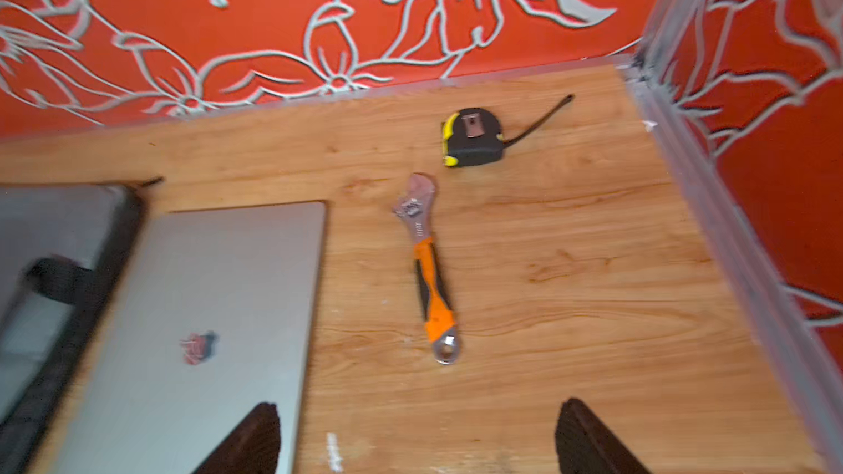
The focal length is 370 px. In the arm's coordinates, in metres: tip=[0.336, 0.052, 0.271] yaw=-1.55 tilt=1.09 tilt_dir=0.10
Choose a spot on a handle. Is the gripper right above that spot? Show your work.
Handle: at (440, 326)
Spot straight below the gripper: (470, 473)
Offset right in the image ≈ -0.021 m
Offset up in the image ≈ 0.110 m
Image right, in the arm's axes = (cos(yaw), sin(yaw)) = (cos(-1.55), sin(-1.55)) = (0.021, -1.000)
Image up, in the arm's axes = (-sin(yaw), cos(yaw)) = (1.000, 0.021)
Move = offset right · image right + offset up · image up = -0.021 · (0.021, -1.000) + 0.110 · (1.000, 0.021) = (0.110, 0.023) m
New position = tip + move = (0.336, 0.052) + (0.110, 0.023) = (0.446, 0.075) m
Distance to move = √(0.110² + 0.023²) = 0.112 m
Lined up (within 0.02 m)? 0.112 ≥ 0.02, so no
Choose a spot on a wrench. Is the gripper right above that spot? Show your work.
Wrench: at (414, 206)
Spot straight below the gripper: (470, 473)
Offset right in the image ≈ -0.047 m
Offset up in the image ≈ 0.242 m
Image right, in the arm's axes = (cos(yaw), sin(yaw)) = (cos(-1.55), sin(-1.55)) = (0.021, -1.000)
Image up, in the arm's axes = (-sin(yaw), cos(yaw)) = (1.000, 0.021)
Move = offset right · image right + offset up · image up = -0.047 · (0.021, -1.000) + 0.242 · (1.000, 0.021) = (0.241, 0.052) m
New position = tip + move = (0.336, 0.052) + (0.241, 0.052) = (0.577, 0.104) m
Distance to move = √(0.241² + 0.052²) = 0.247 m
Lined up (within 0.02 m)? 0.247 ≥ 0.02, so no
